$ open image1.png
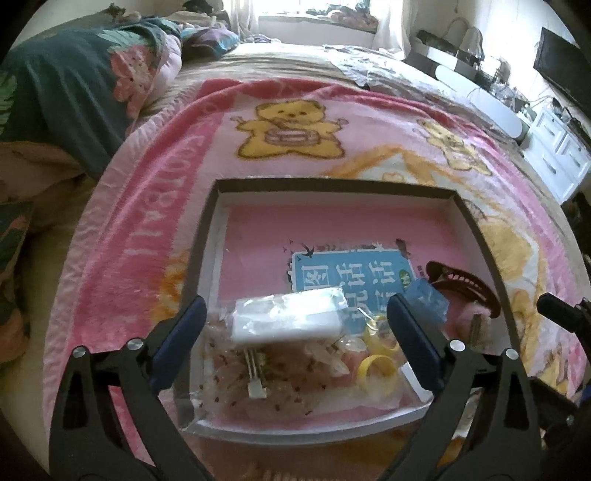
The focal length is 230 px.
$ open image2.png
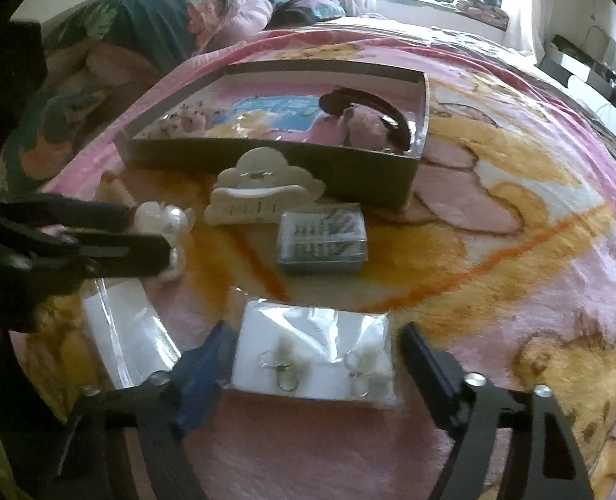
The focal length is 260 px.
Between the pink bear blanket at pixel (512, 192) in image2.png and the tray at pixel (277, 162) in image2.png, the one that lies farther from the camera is the pink bear blanket.
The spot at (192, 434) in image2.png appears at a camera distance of 88 mm.
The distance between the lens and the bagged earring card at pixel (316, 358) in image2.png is 94 mm.
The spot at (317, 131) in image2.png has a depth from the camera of 217 mm.
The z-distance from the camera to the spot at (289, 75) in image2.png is 308 mm.
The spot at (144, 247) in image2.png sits 86 mm from the camera.
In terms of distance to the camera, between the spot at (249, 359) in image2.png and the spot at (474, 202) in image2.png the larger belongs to the spot at (474, 202) in image2.png.
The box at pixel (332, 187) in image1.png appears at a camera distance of 238 mm.
